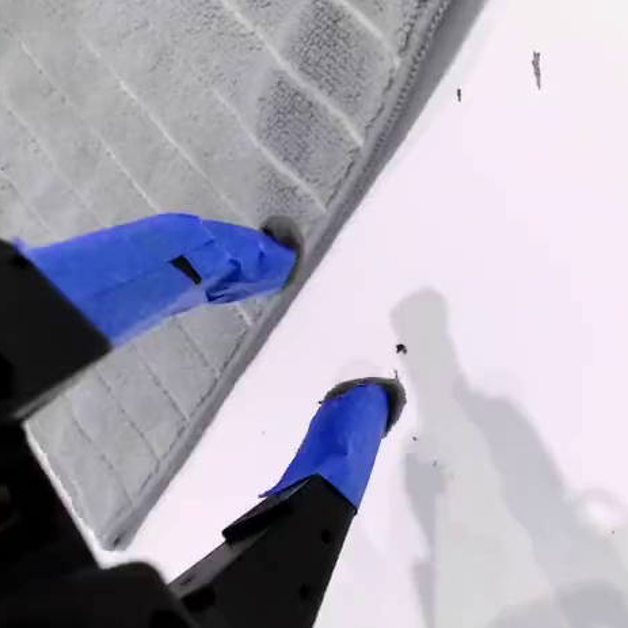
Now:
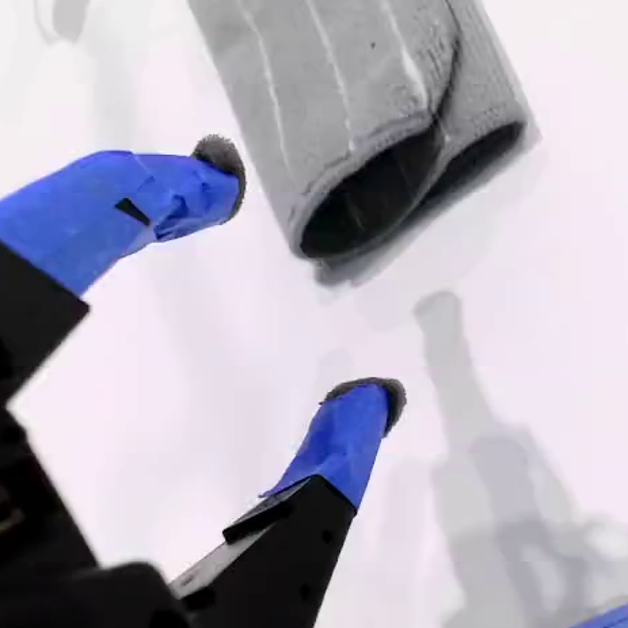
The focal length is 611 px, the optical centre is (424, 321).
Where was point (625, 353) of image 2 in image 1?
[387, 608]
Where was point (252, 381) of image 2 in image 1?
out of view
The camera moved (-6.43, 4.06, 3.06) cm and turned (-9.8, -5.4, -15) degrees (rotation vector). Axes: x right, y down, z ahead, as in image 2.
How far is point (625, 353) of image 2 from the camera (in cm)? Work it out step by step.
In image 1: (387, 608)
Lens distortion: small
Corrected for the turn = (387, 608) rotated by (9.8, 5.4, 15) degrees = (389, 478)
Parallax in x = 389 - 625 = -236 px
Pixels from centre = 389 - 424 = -35 px
Depth = (focal length · move right - pixels from centre · move ahead) / parallax = (611 · (-6.43) - (-35) · 3.06) / (-236) = (-3928.73 - (-107.1)) / (-236) = -3821.63 / (-236) = 16.2 cm
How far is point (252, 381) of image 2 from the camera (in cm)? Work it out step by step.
In image 1: out of view, so can't triangulate
Depth by eye ≈ 21.0 cm
